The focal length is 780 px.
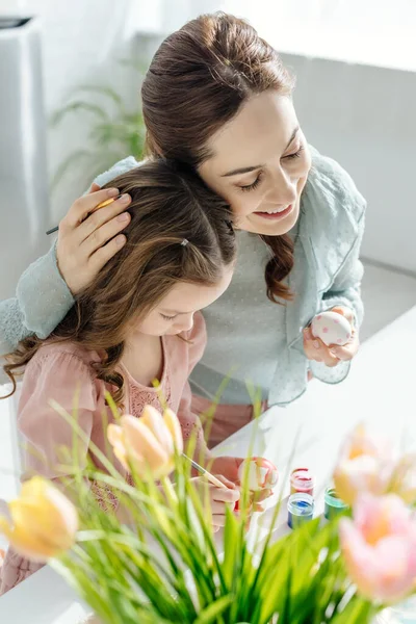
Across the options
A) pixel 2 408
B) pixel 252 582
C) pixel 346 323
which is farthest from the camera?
pixel 2 408

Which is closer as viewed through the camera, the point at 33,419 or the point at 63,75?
the point at 33,419

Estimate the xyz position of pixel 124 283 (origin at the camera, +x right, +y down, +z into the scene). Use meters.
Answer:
(-0.11, -0.04, 1.01)

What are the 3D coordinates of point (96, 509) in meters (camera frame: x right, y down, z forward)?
(-0.08, 0.14, 0.53)

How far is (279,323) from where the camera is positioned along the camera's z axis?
142 cm

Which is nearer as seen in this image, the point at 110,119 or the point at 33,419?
the point at 33,419

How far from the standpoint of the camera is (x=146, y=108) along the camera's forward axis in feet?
3.56

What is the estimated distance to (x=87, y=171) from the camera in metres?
2.76

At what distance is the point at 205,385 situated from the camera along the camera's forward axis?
1526 millimetres

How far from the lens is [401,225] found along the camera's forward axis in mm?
2033

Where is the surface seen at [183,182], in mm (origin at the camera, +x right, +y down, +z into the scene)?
(-32, -170, 1021)

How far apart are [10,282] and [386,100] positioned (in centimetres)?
136

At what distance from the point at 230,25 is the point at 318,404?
2.01ft

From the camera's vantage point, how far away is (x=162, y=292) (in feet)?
3.29

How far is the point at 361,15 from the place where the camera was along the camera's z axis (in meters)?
2.09

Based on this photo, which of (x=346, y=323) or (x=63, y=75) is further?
(x=63, y=75)

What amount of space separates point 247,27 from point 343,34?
114 centimetres

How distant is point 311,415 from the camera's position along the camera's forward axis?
1259 mm

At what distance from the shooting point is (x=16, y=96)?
2.35 m

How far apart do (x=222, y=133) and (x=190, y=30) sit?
141 millimetres

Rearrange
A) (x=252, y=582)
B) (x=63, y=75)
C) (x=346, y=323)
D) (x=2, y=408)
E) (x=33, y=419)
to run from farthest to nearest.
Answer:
(x=63, y=75) > (x=2, y=408) > (x=346, y=323) > (x=33, y=419) > (x=252, y=582)

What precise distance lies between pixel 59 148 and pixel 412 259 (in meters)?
1.26

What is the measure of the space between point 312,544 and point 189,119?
663 millimetres
